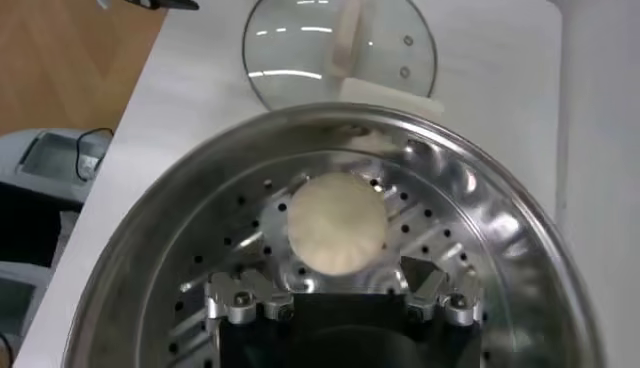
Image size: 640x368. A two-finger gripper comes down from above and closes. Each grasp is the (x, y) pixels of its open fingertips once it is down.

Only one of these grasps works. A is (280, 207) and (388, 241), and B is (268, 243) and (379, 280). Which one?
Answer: A

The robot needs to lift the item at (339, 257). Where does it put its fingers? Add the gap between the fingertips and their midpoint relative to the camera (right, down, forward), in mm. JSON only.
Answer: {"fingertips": [[292, 186], [378, 264]], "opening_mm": 90, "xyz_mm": [9, 31, 256]}

